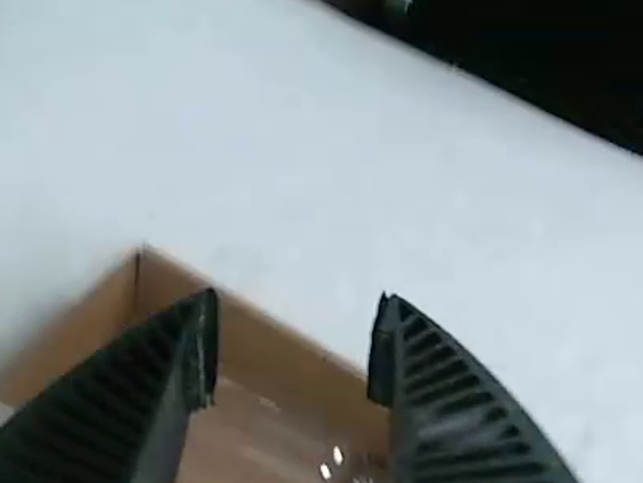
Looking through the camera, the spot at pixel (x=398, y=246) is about 14.8 inches away.
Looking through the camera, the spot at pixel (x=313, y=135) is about 16.2 inches away.
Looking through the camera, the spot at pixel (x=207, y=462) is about 11.5 inches away.
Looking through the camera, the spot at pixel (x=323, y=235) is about 14.6 inches away.
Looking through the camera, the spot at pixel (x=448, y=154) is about 16.7 inches away.
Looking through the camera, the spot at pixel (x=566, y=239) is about 15.9 inches away.
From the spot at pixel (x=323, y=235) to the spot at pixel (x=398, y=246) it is 1.6 inches.
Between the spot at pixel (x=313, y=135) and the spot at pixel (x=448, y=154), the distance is 3.1 inches.
